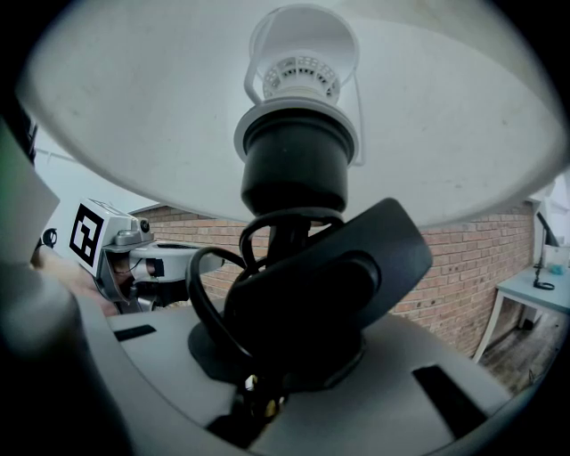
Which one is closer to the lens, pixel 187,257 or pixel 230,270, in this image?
pixel 187,257
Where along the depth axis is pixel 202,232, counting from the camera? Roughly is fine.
approximately 89 cm
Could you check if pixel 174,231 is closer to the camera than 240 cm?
yes
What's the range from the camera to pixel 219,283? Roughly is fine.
approximately 82 cm
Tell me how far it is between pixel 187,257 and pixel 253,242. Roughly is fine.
approximately 65 cm
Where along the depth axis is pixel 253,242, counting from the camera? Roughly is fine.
approximately 77 cm
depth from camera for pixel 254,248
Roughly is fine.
approximately 76 cm
